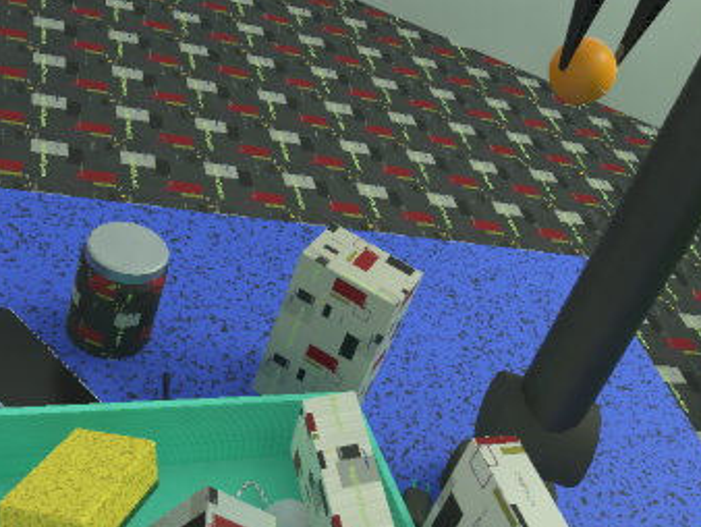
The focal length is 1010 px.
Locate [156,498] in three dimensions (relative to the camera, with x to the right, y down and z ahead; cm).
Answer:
(-15.6, 18.9, 82.2)

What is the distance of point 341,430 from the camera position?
753mm

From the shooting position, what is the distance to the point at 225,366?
96.8 cm

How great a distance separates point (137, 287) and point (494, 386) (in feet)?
1.058

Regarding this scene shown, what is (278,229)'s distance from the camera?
3.830 ft

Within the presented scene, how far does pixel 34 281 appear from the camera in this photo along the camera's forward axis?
0.975m

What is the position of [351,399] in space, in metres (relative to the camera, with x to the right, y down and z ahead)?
(0.001, 0.102, 0.768)

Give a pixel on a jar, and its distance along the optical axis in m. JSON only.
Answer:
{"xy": [117, 291], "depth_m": 0.870}

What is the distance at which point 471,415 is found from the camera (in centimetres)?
102.4

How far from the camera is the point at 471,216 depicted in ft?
8.848

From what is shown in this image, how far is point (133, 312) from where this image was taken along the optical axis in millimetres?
890

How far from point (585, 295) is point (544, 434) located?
0.133 meters

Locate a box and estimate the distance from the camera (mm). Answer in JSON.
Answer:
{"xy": [351, 525], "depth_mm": 714}

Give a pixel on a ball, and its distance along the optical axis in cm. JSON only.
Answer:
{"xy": [291, 525], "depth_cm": 79.2}

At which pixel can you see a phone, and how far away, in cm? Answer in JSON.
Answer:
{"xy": [11, 362], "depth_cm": 87.7}

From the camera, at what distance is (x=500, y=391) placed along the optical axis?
869 mm
